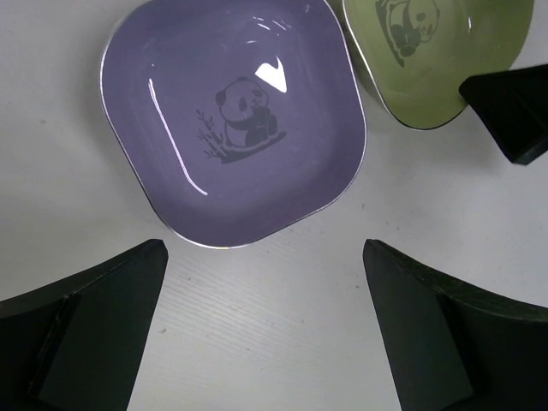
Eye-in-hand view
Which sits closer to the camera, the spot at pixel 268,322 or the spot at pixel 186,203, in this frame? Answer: The spot at pixel 186,203.
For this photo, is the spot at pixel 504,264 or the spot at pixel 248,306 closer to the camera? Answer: The spot at pixel 248,306.
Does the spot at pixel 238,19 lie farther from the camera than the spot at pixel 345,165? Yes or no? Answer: No.
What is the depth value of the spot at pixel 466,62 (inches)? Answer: 10.1 in.
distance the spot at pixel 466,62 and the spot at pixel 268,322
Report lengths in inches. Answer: 10.1 in.
